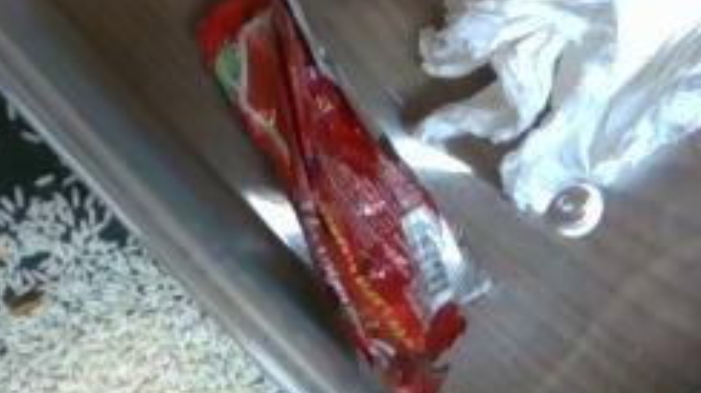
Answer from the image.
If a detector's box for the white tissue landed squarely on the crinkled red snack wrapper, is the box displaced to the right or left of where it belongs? Left
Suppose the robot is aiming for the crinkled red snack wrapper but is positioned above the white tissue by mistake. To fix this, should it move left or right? Left
